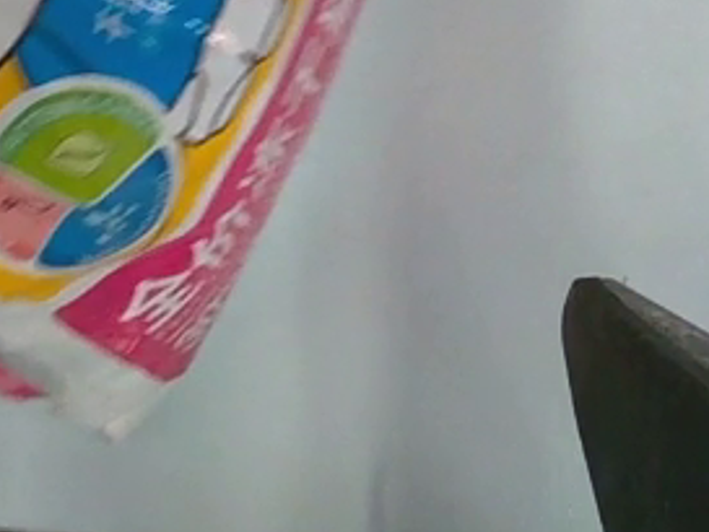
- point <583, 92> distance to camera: 37.5 cm
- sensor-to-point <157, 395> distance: 37.0 cm
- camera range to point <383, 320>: 38.3 cm
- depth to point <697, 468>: 10.8 cm
